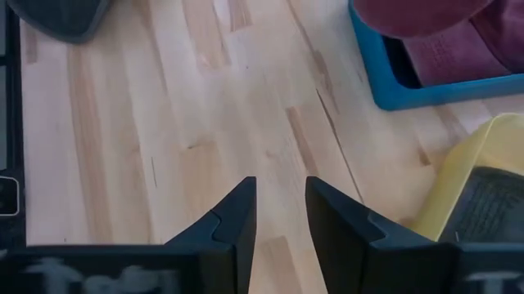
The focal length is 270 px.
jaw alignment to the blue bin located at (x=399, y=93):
right: 13 cm, up: 1 cm
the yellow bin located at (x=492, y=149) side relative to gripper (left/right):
right
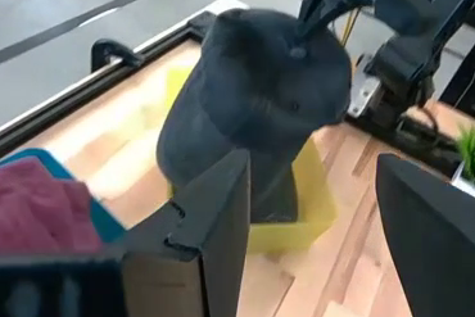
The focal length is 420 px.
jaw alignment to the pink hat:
left: 20 cm, down: 12 cm
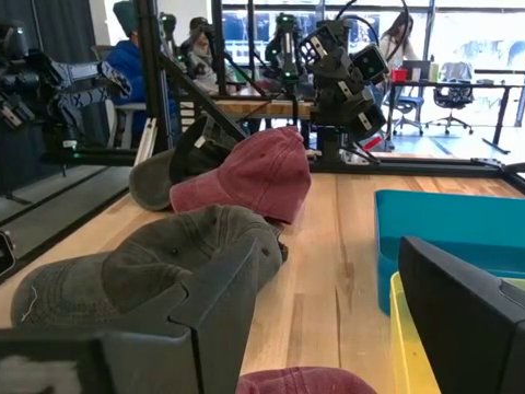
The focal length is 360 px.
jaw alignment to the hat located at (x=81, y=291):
left: 20 cm, down: 13 cm
